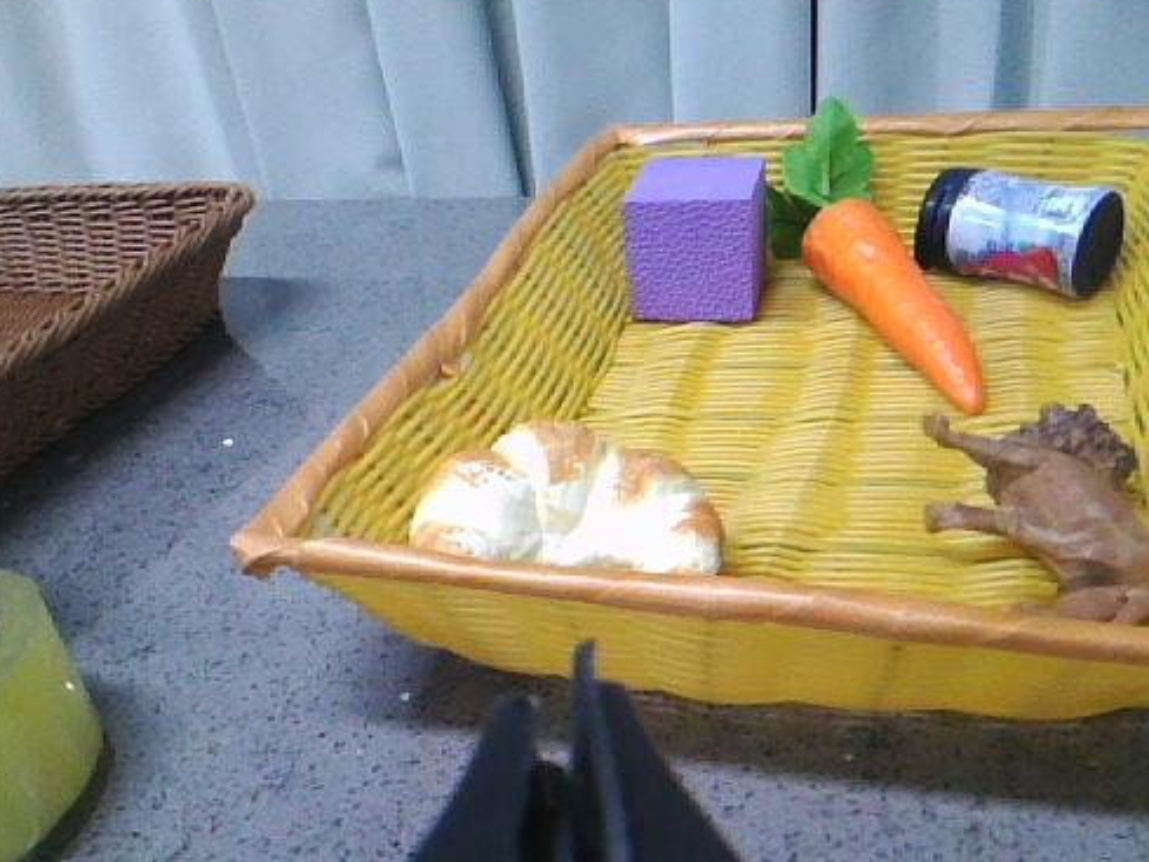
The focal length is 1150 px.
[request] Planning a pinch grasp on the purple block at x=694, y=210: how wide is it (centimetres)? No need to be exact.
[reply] 6 centimetres
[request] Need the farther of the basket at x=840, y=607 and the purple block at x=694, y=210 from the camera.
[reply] The purple block
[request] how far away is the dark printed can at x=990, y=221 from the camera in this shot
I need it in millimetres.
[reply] 524 millimetres
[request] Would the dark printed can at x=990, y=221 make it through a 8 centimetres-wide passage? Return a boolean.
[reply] True
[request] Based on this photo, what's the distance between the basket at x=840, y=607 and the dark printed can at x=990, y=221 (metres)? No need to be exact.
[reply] 0.31 metres
